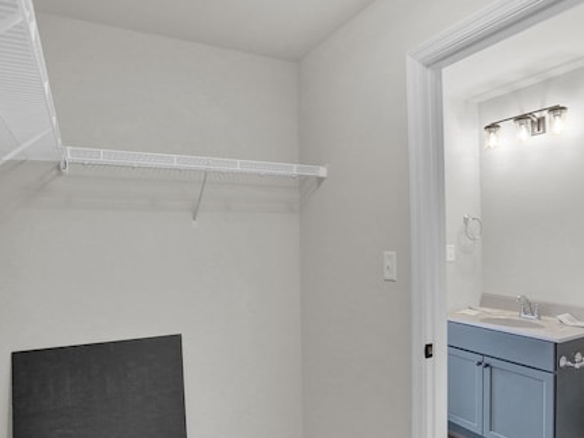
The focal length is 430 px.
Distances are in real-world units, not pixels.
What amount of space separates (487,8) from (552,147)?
196cm

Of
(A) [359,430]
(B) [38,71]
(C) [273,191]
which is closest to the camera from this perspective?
(B) [38,71]

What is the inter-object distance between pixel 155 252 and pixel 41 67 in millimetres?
1375

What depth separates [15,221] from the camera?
1.99 metres

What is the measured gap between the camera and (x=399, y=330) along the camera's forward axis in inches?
72.3

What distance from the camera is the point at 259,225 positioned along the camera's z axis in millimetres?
2507

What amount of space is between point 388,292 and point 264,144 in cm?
116

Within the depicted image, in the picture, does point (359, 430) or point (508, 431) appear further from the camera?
point (508, 431)

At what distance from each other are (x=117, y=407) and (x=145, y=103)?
151cm

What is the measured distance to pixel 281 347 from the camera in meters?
2.53

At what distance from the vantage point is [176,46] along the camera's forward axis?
7.72ft

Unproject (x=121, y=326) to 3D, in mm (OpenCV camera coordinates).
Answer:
(-853, 537, 2152)

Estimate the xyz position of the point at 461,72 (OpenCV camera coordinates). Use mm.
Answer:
(1137, -977, 2944)

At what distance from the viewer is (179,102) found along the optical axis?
234cm

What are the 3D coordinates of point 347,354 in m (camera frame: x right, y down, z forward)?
(0.28, 0.69, 2.16)

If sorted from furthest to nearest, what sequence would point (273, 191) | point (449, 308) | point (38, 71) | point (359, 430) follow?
point (449, 308), point (273, 191), point (359, 430), point (38, 71)

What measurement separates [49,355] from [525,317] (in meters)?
2.91

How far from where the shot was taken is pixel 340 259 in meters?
2.24

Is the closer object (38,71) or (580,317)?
(38,71)

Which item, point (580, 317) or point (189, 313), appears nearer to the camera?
point (189, 313)

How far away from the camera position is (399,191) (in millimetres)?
1853

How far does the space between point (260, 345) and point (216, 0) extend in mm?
1773

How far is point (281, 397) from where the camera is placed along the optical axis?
251cm
